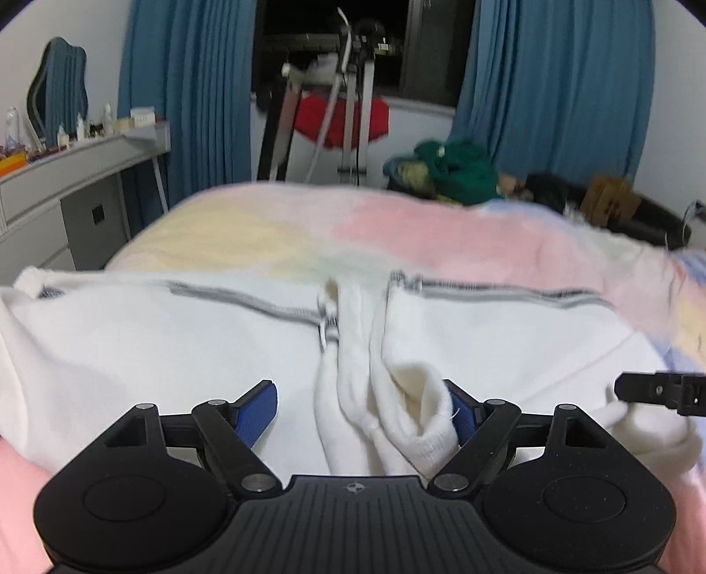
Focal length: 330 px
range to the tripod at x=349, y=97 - 1.12 m
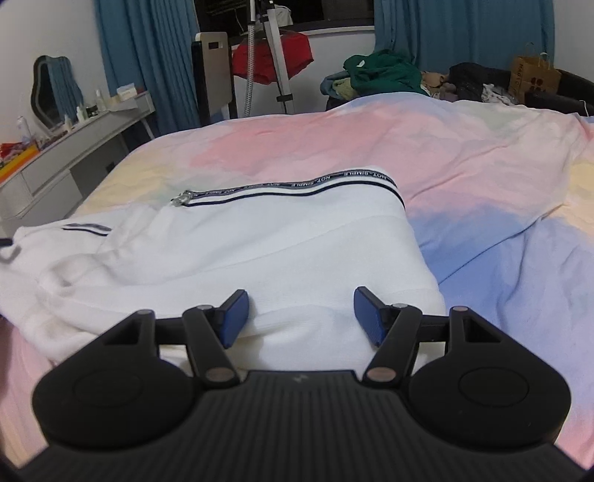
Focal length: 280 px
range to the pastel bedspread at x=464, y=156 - 0.38 m
